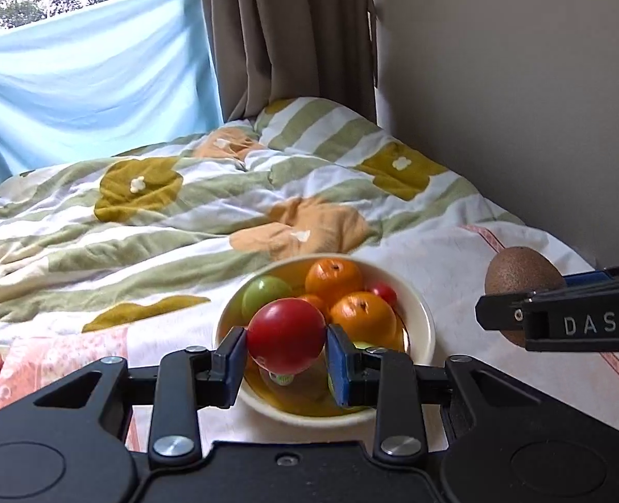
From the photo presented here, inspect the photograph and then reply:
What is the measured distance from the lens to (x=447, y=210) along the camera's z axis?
30.97 inches

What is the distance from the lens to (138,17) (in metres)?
1.14

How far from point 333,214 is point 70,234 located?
643 mm

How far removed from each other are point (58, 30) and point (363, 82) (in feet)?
3.97

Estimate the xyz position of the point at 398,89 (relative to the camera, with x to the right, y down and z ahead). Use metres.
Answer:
(0.338, -0.606, 1.331)

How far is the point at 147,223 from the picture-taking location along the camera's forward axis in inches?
33.46

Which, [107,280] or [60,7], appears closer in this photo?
[107,280]

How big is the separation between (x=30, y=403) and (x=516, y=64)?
1107 mm

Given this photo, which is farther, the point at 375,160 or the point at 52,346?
the point at 375,160

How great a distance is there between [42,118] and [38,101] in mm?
70

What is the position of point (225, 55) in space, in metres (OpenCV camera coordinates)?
(-0.280, -0.668, 1.171)

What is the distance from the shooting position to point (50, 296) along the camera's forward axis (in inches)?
27.16

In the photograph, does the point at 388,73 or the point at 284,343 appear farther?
the point at 388,73

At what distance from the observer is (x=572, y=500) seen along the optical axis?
0.04 m

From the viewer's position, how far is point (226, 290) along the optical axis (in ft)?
2.25

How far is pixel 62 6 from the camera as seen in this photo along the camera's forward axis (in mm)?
996

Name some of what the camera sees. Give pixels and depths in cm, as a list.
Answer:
- red tomato-like fruit (286, 334): 13.9 cm

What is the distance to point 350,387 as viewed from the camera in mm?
104
